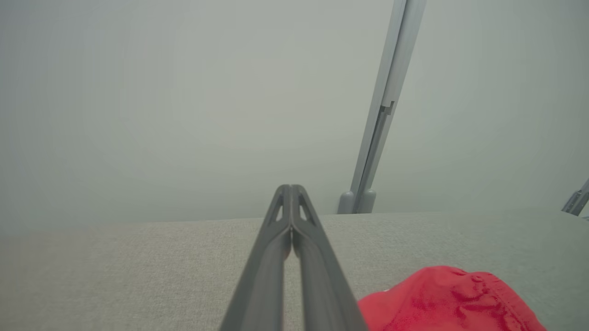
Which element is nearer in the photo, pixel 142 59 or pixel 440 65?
pixel 142 59

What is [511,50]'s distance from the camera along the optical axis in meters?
0.533

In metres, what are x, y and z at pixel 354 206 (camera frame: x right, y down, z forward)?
(0.188, 0.096, 0.703)

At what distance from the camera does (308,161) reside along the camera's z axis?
23.08 inches

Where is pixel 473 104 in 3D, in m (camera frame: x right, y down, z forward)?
(0.482, -0.190, 0.591)

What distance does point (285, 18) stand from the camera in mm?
430

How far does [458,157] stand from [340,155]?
379mm

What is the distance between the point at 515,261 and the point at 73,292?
50.8 centimetres

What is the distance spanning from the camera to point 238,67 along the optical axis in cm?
45.5

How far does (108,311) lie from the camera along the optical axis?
193mm

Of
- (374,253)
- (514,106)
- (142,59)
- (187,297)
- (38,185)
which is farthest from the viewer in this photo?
(514,106)

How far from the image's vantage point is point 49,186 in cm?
48.7

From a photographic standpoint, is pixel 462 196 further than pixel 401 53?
Yes

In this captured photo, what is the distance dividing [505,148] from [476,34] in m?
0.375

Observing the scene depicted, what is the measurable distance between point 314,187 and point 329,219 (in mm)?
268

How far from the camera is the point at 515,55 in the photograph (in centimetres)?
54.0

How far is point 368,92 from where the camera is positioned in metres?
0.531

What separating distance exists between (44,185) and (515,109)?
121.7 cm

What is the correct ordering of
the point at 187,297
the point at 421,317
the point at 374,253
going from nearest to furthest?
the point at 421,317
the point at 187,297
the point at 374,253

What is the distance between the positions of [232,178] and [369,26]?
1.494 feet

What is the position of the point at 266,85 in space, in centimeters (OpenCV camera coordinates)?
(-5.8, -19.2, 48.1)

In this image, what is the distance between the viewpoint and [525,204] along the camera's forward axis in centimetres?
81.7

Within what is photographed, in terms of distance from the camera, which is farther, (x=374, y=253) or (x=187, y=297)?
(x=374, y=253)
